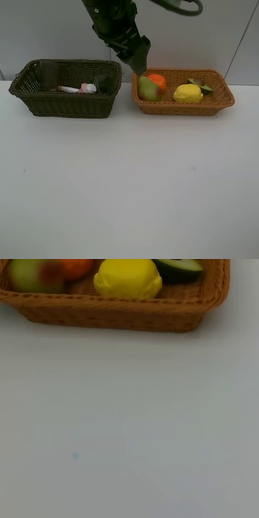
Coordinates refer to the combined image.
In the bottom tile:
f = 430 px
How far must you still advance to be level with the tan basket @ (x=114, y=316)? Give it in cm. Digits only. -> 42.3
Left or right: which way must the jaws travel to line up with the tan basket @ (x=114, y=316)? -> left
